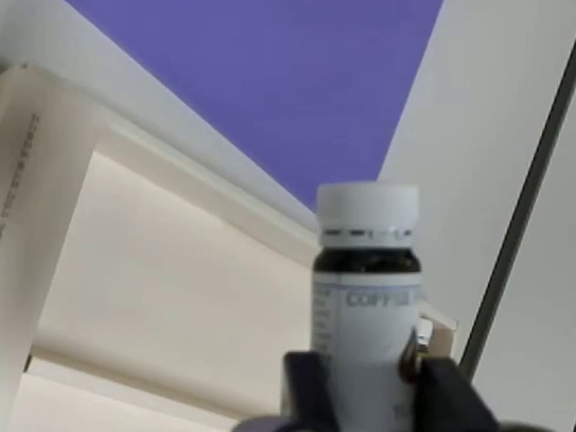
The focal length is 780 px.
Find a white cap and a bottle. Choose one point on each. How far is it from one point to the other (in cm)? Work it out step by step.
White cap: pixel (368, 209), depth ≈ 16.3 cm
Bottle: pixel (368, 268), depth ≈ 16.2 cm
Difference in the image plane ≈ 1.2 cm
Depth difference = 16.3 − 16.2 = 0.1 cm
Total distance = √(difference in the image plane² + depth difference²) = √(1.2² + 0.1²) = 1.2 cm
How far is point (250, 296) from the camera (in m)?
0.364
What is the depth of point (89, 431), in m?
0.309
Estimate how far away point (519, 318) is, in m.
0.533
